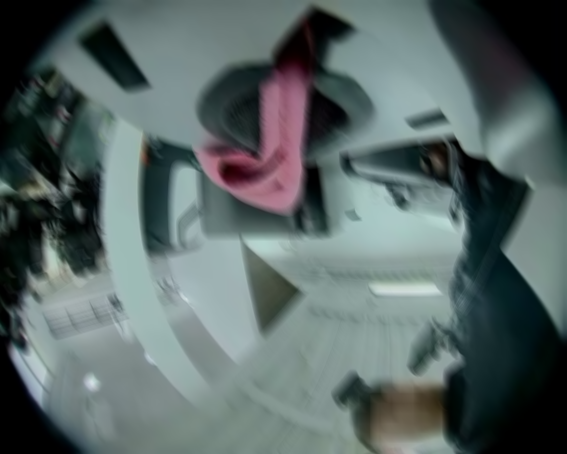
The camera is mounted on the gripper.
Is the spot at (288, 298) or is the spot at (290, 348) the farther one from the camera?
the spot at (288, 298)
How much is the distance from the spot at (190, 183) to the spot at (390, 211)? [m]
approximately 3.87m
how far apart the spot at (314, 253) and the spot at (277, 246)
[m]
approximately 1.32m
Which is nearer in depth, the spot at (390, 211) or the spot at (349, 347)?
the spot at (349, 347)
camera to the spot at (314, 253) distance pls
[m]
approximately 3.96m
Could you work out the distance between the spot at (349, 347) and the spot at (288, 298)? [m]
approximately 1.39m
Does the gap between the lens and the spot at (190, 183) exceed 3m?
nope
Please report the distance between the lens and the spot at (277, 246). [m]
approximately 4.61m
